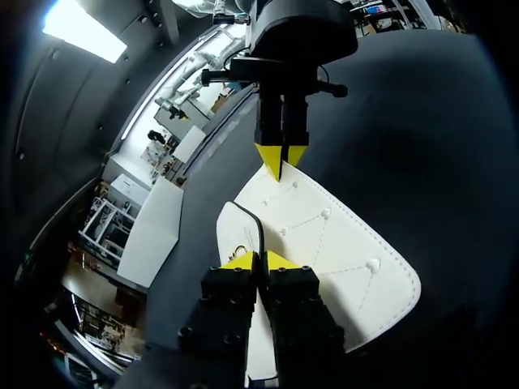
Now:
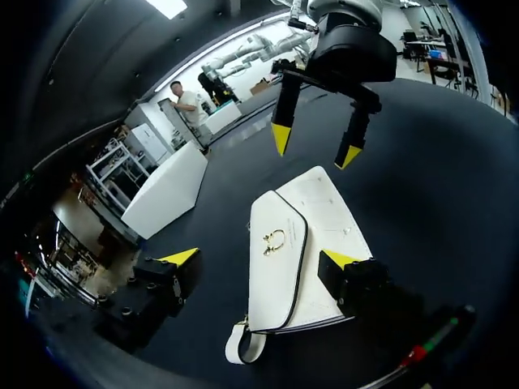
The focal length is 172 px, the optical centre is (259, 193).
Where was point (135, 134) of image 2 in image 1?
[115, 188]
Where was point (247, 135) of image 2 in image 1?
[212, 152]
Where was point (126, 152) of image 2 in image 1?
[112, 208]
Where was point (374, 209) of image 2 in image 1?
[358, 177]
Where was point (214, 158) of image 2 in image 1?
[189, 186]
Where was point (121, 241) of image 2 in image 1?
[136, 295]
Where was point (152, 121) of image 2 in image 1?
[127, 169]
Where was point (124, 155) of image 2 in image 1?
[111, 210]
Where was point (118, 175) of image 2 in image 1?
[112, 232]
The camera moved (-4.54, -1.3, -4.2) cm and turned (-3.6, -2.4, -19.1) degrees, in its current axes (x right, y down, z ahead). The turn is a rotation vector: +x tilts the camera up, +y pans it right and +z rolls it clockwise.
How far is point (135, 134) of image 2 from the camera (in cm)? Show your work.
Same point in image 1: (115, 188)
Lens distortion: too large to triangulate
Depth: about 346.8 cm
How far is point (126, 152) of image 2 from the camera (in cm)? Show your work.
Same point in image 1: (112, 208)
Lens distortion: too large to triangulate
Depth: about 316.8 cm
